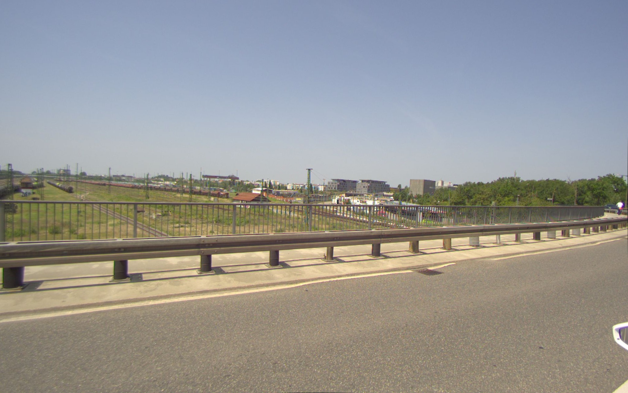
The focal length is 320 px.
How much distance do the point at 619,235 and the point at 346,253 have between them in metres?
15.1

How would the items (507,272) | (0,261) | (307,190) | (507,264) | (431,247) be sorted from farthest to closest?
(307,190) > (431,247) > (507,264) > (507,272) > (0,261)

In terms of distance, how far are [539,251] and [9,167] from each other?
70221mm

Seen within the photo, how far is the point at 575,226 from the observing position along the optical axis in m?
14.2

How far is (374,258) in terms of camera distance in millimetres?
7383

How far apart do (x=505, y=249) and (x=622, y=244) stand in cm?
603

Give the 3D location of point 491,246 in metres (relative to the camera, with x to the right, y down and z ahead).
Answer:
(5.22, 1.37, 9.60)

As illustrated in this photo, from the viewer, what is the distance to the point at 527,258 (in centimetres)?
854

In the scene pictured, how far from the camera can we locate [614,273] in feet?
22.7

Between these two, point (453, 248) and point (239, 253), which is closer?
point (239, 253)

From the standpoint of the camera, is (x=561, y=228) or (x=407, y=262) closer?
(x=407, y=262)

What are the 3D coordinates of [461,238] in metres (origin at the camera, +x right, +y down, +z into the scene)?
(4.79, 1.27, 10.66)

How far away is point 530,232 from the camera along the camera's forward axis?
12.1m

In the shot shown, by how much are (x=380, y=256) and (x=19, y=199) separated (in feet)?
25.6

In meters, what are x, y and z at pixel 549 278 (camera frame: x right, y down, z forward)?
(4.65, 1.52, 6.43)

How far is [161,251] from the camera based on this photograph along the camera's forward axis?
519cm

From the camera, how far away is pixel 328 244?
6787 millimetres

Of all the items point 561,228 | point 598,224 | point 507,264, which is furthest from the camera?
point 598,224

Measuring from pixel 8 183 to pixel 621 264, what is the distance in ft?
237

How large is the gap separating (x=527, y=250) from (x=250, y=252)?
8.17 m

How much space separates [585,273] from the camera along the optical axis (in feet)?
22.4

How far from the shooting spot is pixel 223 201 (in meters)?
8.57

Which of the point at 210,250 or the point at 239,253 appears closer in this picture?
the point at 210,250
